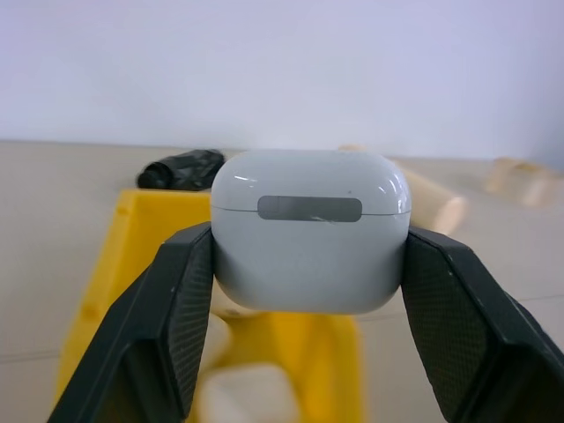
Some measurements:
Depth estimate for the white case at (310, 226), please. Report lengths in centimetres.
Close to 8.5 cm.
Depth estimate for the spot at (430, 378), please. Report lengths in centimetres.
Close to 7.4 cm.
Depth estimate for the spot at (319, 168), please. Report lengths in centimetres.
Close to 8.5 cm.
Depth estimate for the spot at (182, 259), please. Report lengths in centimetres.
Close to 7.4 cm.
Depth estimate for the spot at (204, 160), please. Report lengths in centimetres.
Close to 43.2 cm.
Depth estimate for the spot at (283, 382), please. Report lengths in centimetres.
Close to 18.0 cm.
